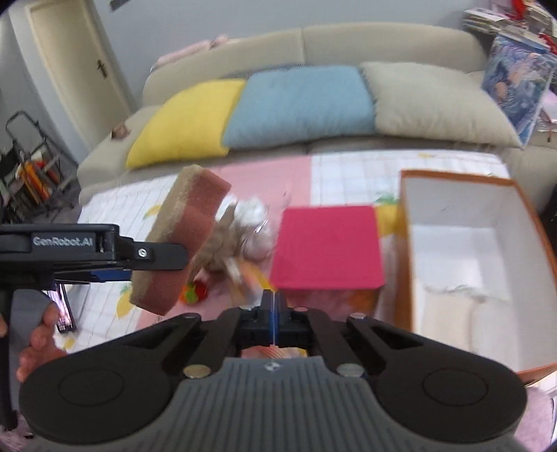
1. the depth at the spot at (189, 284)?
a) 0.219 meters
b) 0.124 meters
c) 0.388 meters
d) 0.070 meters
c
2. Check which of the spot at (420, 211) and the spot at (338, 99) is farther from the camera.
a) the spot at (338, 99)
b) the spot at (420, 211)
a
3. What distance is the spot at (227, 176) from the camera at?
a) 0.409 meters
b) 0.633 meters
c) 0.265 meters
d) 0.171 meters
b
4. The spot at (494, 182) and the spot at (146, 42): which one is nearer to the camera?
a) the spot at (494, 182)
b) the spot at (146, 42)
a
5. Estimate how far the spot at (189, 284) lies from the spot at (146, 42) in the physical scene.
a) 10.734 meters
b) 1.666 meters
c) 3.100 meters
d) 5.768 meters
b
6. Please tell me the depth of the spot at (93, 89) as seen from the camera.
a) 3.170 meters
b) 1.972 meters
c) 8.192 meters
d) 5.096 meters
b
7. How far is the spot at (227, 176) to the spot at (420, 211)?
a) 0.448 meters
b) 0.851 meters
a
8. How far do you reckon the spot at (93, 89) is from the spot at (338, 99)?
a) 2.812 meters
b) 1.150 meters
c) 1.798 meters
d) 4.398 meters
a
